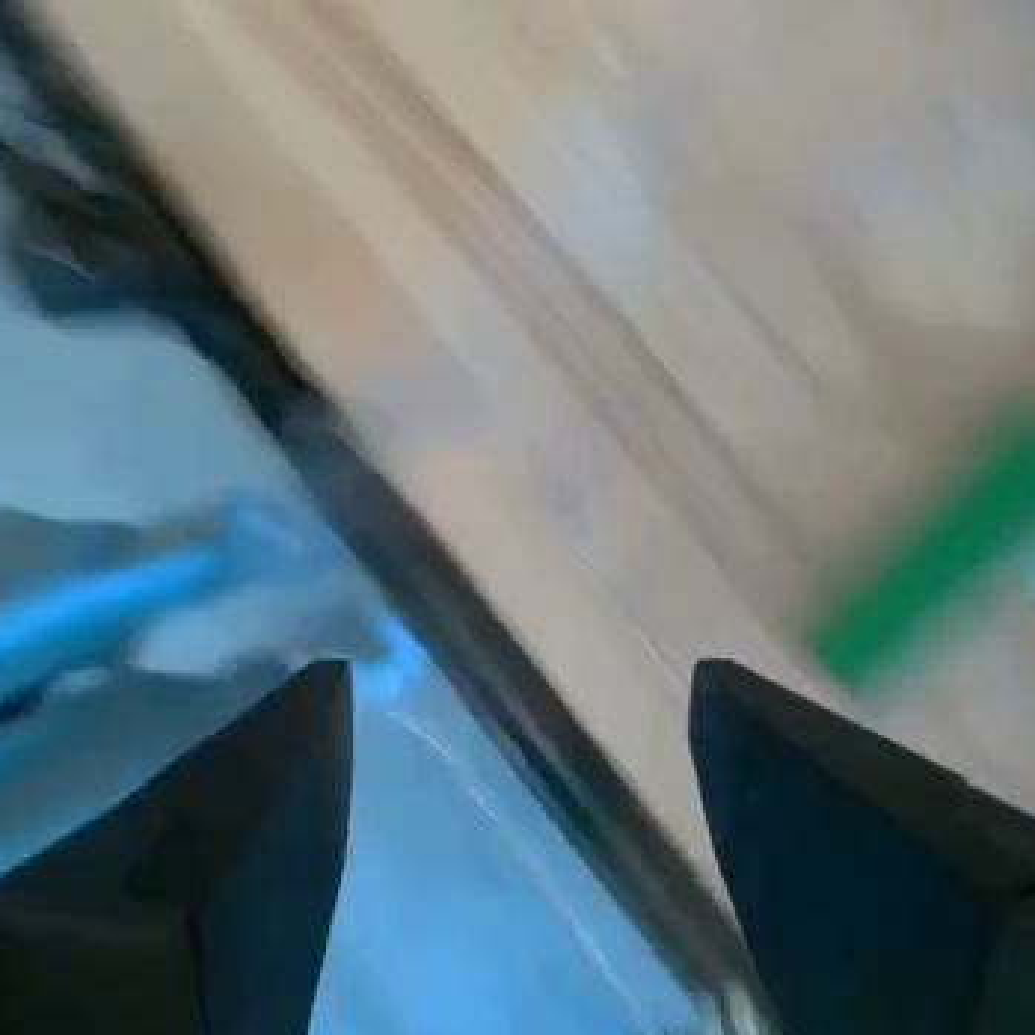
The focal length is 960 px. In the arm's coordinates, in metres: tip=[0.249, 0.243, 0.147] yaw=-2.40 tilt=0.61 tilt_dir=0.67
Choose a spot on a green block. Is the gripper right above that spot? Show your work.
Green block: pixel (959, 550)
Going straight down, the gripper lands at: (854, 445)
Offset right in the image ≈ 0.026 m
Offset up in the image ≈ -0.020 m
Image right, in the arm's axes = (cos(yaw), sin(yaw)) = (cos(-2.40), sin(-2.40)) = (-0.737, -0.675)
Image up, in the arm's axes = (-sin(yaw), cos(yaw)) = (0.675, -0.737)
Move = offset right × image right + offset up × image up = 0.026 × (-0.737, -0.675) + (-0.020) × (0.675, -0.737) = (-0.033, -0.003) m
Goal = tip + move = (0.249, 0.243) + (-0.033, -0.003) = (0.216, 0.240) m
Distance to move = √((-0.033)² + (-0.003)²) = 0.033 m
Lined up (within 0.02 m)? 0.033 ≥ 0.02, so no
